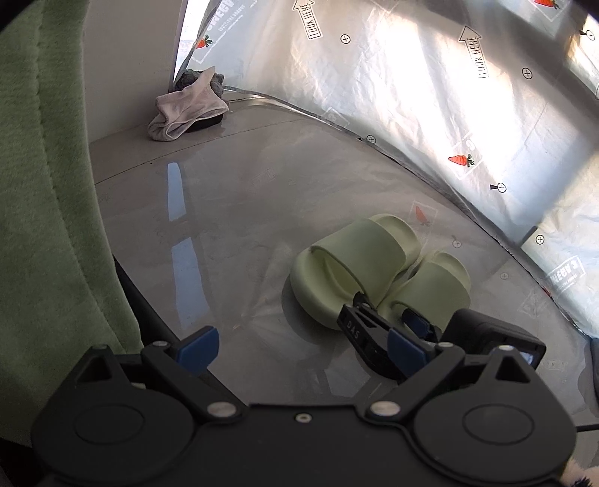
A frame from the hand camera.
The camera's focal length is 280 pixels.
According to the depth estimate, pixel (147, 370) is 7.6 centimeters from the camera.
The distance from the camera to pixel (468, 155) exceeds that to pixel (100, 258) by 51.7 centimeters.
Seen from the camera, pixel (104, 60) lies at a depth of 31.9 centimeters.
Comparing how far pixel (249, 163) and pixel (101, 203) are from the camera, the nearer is pixel (101, 203).
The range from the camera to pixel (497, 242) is 64.1 centimeters.
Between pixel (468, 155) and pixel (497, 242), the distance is 25.0 centimeters.
